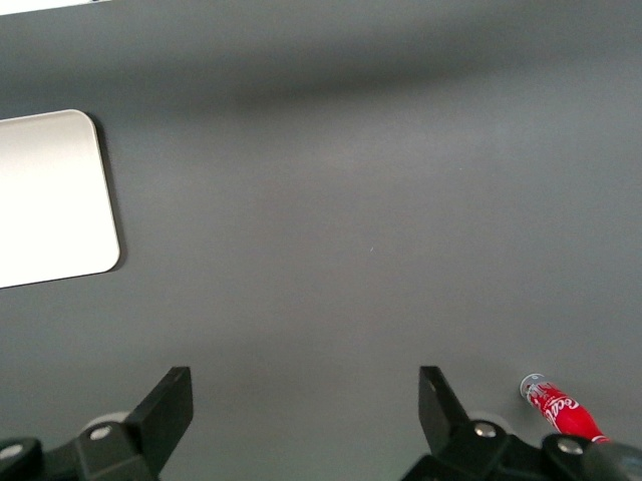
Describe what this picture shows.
A robot gripper's two black fingers reach over a plain grey surface, with a pale rounded-corner panel at the left edge and a red Coca-Cola container at the lower right.
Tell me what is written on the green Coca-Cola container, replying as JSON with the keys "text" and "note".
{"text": "Coca-Cola", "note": "The container is red, not green."}
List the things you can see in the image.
A red Coca-Cola container, a pale flat object with rounded corners, a grey surface and black gripper fingers are in view.
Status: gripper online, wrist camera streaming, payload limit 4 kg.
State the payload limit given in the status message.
4 kg
depth from camera for the point at pixel x=53, y=198
Use millimeters. Format: JSON
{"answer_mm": 628}
